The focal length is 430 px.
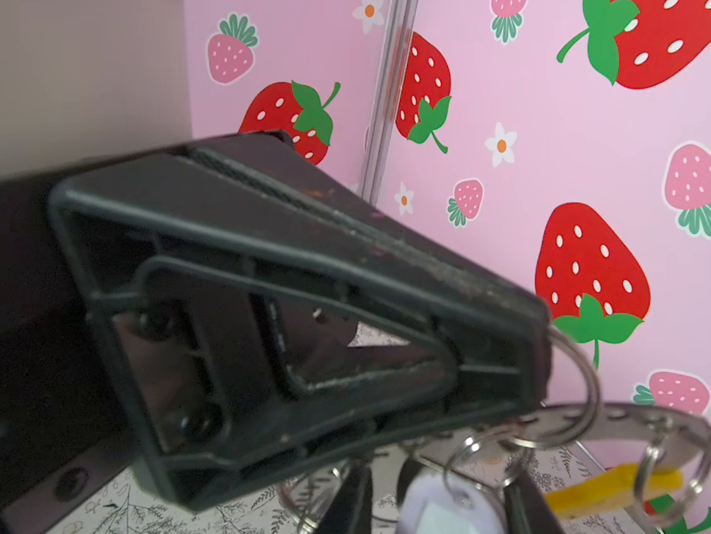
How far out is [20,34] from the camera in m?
0.085

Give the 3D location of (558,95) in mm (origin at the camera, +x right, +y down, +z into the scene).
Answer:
(277, -219, 530)

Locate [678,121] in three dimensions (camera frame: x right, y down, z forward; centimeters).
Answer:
(35.8, -15.2, 40.8)

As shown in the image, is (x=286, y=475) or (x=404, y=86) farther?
(x=404, y=86)

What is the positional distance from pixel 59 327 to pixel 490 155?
0.648m

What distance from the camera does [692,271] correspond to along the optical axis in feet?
1.379

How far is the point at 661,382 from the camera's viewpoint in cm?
47.2

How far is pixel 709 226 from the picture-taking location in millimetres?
399

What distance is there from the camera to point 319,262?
0.069 meters

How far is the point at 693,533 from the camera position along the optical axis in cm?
46.5

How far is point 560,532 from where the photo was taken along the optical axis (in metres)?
0.069

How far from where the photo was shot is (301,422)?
0.087 meters

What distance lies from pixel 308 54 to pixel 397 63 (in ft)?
0.550

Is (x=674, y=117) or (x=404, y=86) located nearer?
(x=674, y=117)

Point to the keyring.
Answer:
(625, 414)

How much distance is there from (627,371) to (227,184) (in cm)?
58.8

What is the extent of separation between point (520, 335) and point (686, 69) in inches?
20.30

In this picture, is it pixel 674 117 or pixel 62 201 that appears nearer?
pixel 62 201
